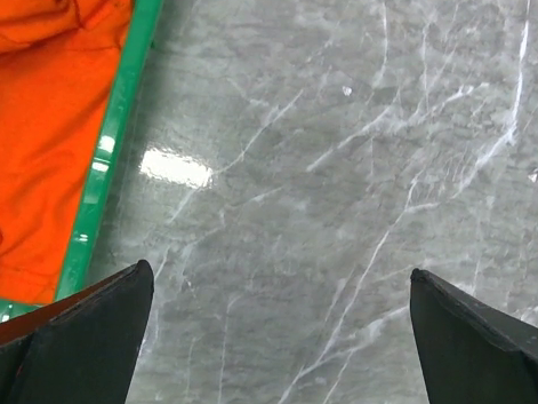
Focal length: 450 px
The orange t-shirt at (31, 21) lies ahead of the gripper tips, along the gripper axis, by 6.3 inches.
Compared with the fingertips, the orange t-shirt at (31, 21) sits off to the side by 5.7 inches to the left.
